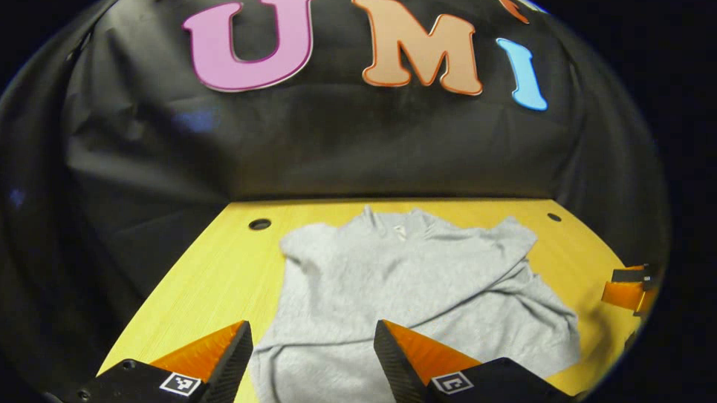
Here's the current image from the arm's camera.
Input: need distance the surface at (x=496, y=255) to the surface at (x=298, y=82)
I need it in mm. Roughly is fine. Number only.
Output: 548
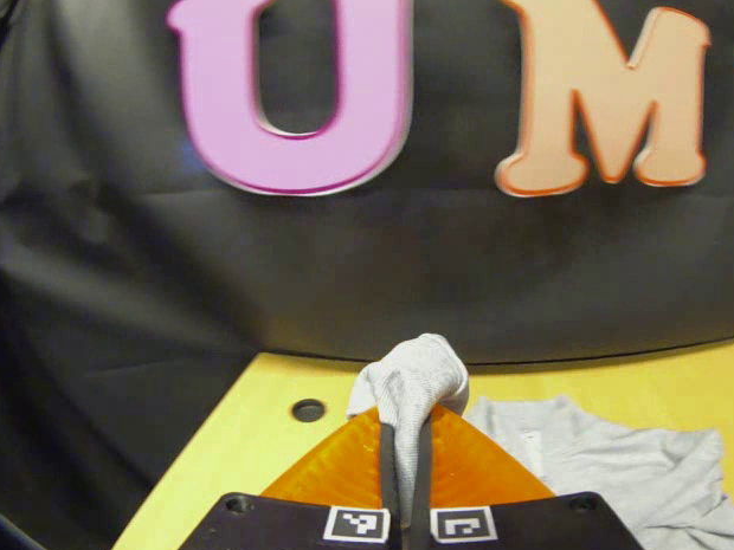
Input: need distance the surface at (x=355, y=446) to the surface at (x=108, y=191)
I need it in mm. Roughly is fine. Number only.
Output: 571
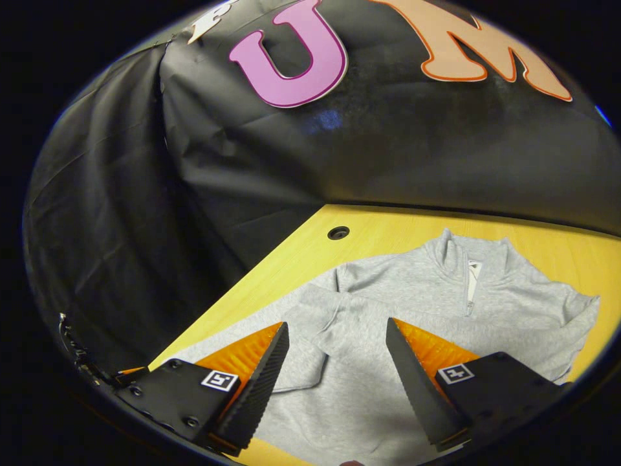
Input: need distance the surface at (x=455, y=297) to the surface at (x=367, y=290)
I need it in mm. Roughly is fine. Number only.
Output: 148
